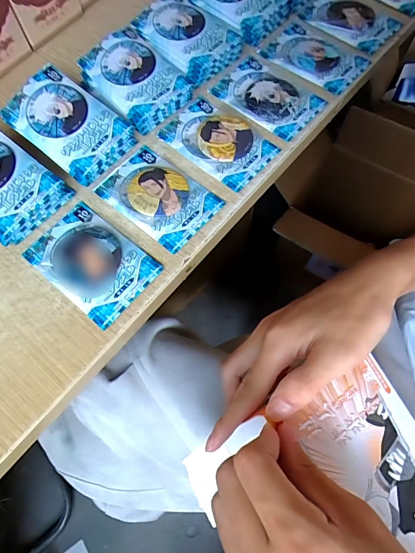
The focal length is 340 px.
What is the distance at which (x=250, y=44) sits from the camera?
396 millimetres

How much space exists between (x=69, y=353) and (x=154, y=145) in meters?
0.214

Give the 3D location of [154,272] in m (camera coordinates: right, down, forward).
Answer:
(-0.044, -0.004, 0.286)

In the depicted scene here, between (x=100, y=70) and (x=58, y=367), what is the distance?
11.43 inches

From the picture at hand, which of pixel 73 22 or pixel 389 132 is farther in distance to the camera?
pixel 389 132

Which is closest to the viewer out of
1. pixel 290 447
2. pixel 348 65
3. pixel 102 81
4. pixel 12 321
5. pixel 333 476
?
pixel 290 447

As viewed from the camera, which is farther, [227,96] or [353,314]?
[227,96]

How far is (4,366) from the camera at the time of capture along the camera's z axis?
0.861 ft

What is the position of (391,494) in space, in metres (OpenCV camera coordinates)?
(0.124, 0.147, 0.233)

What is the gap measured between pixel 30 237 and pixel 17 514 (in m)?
0.920

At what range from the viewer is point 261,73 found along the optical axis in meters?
0.379

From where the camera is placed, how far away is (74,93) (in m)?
0.322

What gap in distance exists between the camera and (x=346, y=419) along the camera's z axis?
0.242 meters

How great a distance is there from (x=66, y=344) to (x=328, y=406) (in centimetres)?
19.9

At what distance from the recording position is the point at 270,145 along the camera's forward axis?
0.342 metres

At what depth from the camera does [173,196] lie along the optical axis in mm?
310

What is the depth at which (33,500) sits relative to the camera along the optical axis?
0.889 meters

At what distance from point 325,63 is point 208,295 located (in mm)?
767

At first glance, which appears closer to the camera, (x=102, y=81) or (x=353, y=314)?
(x=353, y=314)

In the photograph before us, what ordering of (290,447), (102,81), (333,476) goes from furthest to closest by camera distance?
(102,81), (333,476), (290,447)

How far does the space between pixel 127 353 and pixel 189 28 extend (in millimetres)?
346

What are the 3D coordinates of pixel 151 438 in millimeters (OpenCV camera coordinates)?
(-54, 156, 330)

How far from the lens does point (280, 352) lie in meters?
0.235
